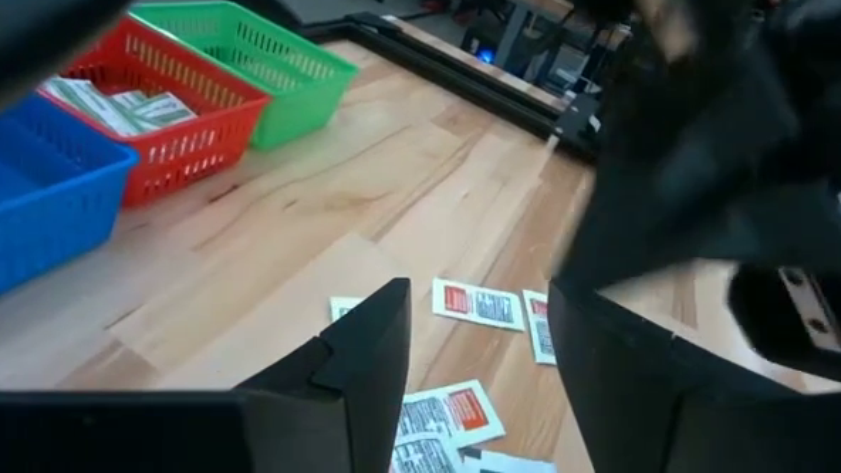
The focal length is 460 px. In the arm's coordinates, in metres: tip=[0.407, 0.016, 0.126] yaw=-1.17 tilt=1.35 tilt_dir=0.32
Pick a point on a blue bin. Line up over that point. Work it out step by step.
Blue bin: at (57, 166)
Spot straight below the gripper: below the image
Offset right in the image: about -0.196 m
Offset up in the image: about 0.140 m
Image right, in the arm's axes = (cos(yaw), sin(yaw)) = (cos(-1.17), sin(-1.17)) = (0.390, -0.921)
Image up, in the arm's axes = (-sin(yaw), cos(yaw)) = (0.921, 0.390)
Move = offset right * image right + offset up * image up = -0.196 * (0.390, -0.921) + 0.140 * (0.921, 0.390) = (0.053, 0.235) m
New position = tip + move = (0.407, 0.016) + (0.053, 0.235) = (0.460, 0.251) m
Length of the move = sqrt(0.053^2 + 0.235^2) = 0.241 m
Lined up already (within 0.02 m)? 0.241 >= 0.02, so no
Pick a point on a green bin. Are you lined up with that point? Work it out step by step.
Green bin: at (297, 73)
Spot straight below the gripper: below the image
Offset right in the image: about -0.122 m
Offset up in the image: about 0.345 m
Image right, in the arm's axes = (cos(yaw), sin(yaw)) = (cos(-1.17), sin(-1.17)) = (0.390, -0.921)
Image up, in the arm's axes = (-sin(yaw), cos(yaw)) = (0.921, 0.390)
Move = offset right * image right + offset up * image up = -0.122 * (0.390, -0.921) + 0.345 * (0.921, 0.390) = (0.270, 0.247) m
New position = tip + move = (0.407, 0.016) + (0.270, 0.247) = (0.677, 0.263) m
Length of the move = sqrt(0.270^2 + 0.247^2) = 0.366 m
Lined up (within 0.02 m)? 0.366 >= 0.02, so no
